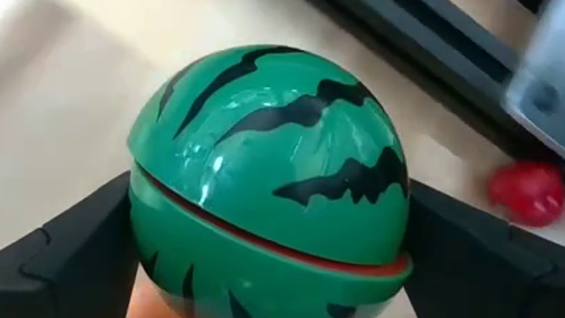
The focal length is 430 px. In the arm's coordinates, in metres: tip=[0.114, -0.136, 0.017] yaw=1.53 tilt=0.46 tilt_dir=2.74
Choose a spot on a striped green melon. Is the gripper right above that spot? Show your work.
Striped green melon: at (268, 199)
Where the gripper would land: (274, 189)
Error right in the picture ≈ -0.011 m
Error up in the picture ≈ 0.003 m
Picture right, in the arm's axes = (cos(yaw), sin(yaw)) = (cos(1.53), sin(1.53)) = (0.041, 0.999)
Picture up, in the arm's axes = (-sin(yaw), cos(yaw)) = (-0.999, 0.041)
Move = error right × picture right + error up × picture up = -0.011 × (0.041, 0.999) + 0.003 × (-0.999, 0.041) = (-0.003, -0.011) m
Target = tip + move = (0.114, -0.136) + (-0.003, -0.011) = (0.111, -0.147) m
Length of the move = √((-0.003)² + (-0.011)²) = 0.011 m
Lined up (within 0.02 m)? 0.011 < 0.02, so yes
